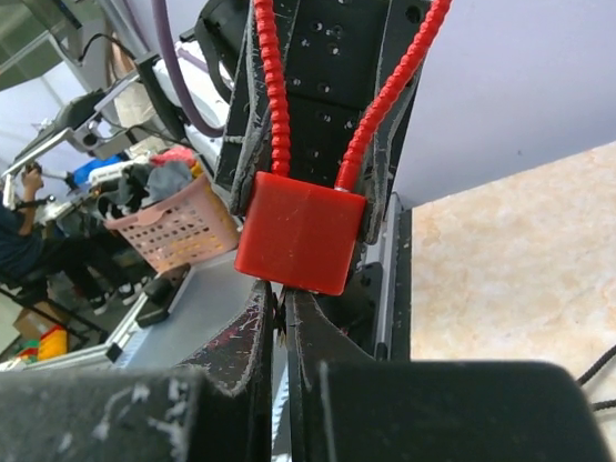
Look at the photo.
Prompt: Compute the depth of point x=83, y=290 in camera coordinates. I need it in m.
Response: 3.106 m

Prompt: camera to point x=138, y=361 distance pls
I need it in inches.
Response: 28.9 in

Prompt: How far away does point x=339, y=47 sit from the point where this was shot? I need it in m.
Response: 0.191 m

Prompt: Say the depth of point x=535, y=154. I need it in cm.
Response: 70.3 cm

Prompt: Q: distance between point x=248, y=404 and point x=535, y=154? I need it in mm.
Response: 770 mm

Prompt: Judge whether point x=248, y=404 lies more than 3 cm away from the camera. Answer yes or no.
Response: yes

